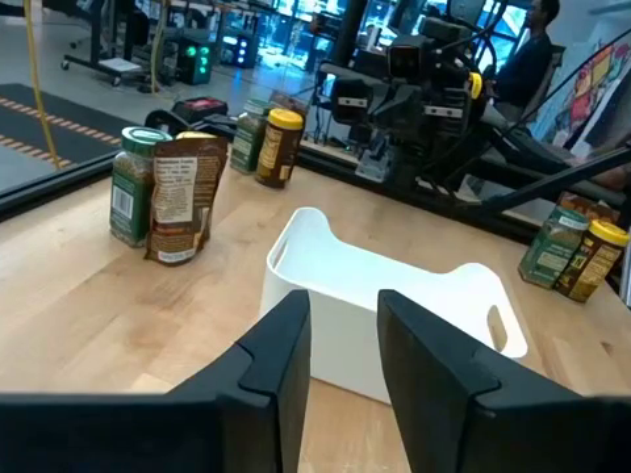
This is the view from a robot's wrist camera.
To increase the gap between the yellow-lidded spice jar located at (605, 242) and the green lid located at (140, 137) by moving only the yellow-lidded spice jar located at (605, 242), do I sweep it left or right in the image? right
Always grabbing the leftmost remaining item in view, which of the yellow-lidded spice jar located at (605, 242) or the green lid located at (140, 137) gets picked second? the yellow-lidded spice jar
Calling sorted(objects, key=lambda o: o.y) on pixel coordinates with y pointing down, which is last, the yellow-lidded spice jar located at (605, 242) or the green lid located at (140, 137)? the yellow-lidded spice jar
